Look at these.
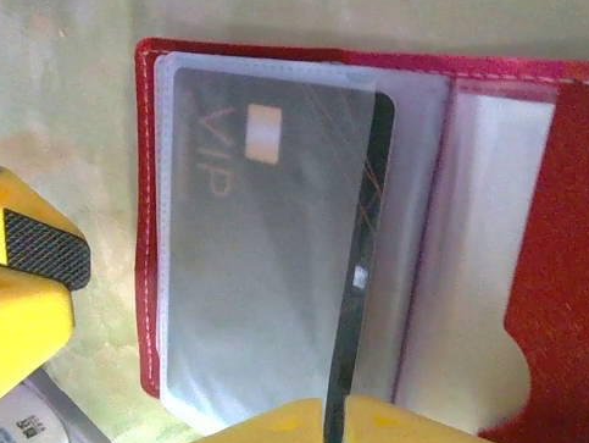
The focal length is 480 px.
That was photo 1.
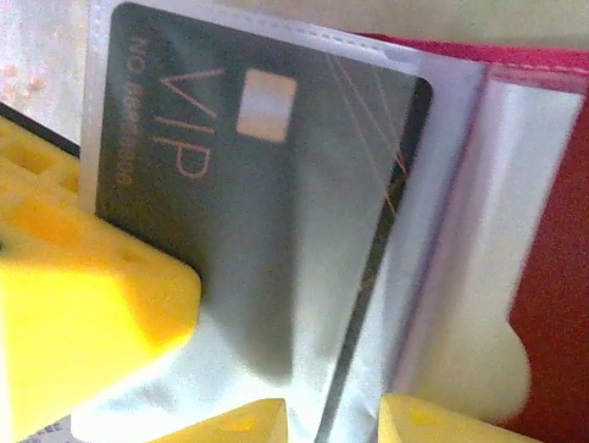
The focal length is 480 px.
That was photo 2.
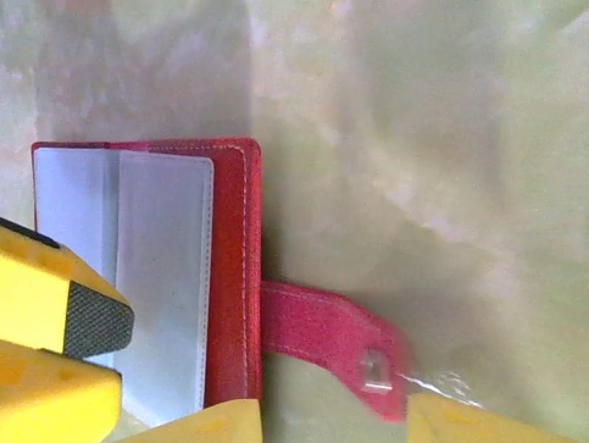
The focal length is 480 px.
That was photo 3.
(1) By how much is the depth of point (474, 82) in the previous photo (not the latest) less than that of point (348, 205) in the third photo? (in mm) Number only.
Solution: 44
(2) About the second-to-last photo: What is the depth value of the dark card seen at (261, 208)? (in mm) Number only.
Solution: 93
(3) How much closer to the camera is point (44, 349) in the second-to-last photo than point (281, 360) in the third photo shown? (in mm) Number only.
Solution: 70
